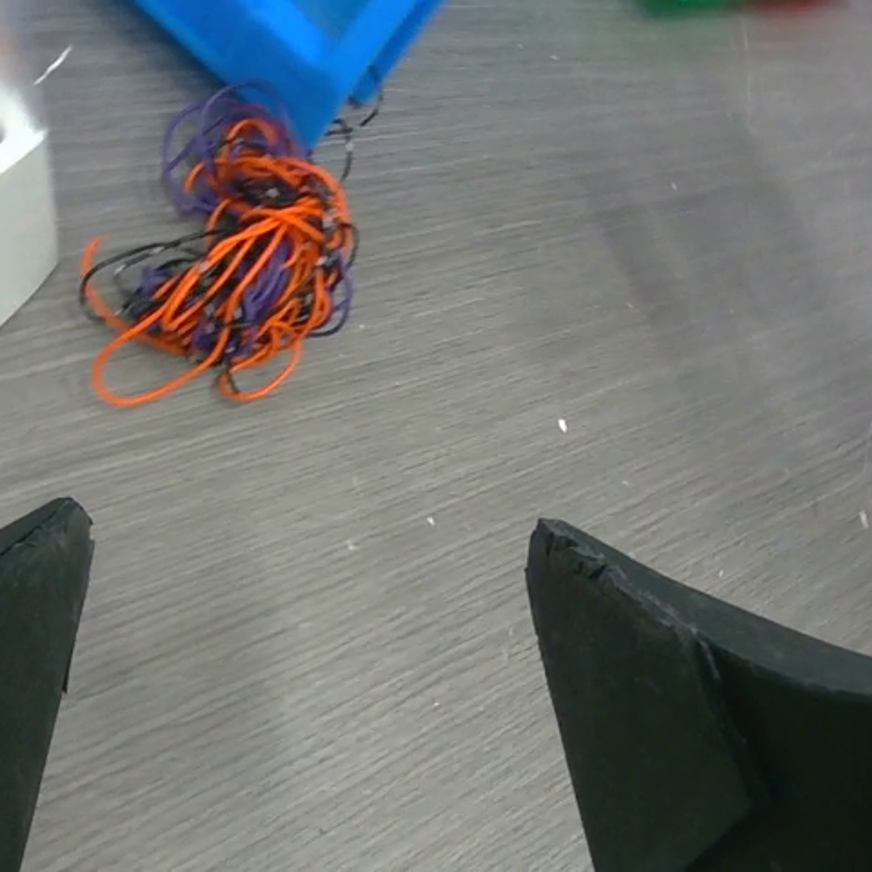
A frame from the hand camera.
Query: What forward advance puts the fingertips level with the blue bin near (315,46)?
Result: 18.4 centimetres from the fingertips.
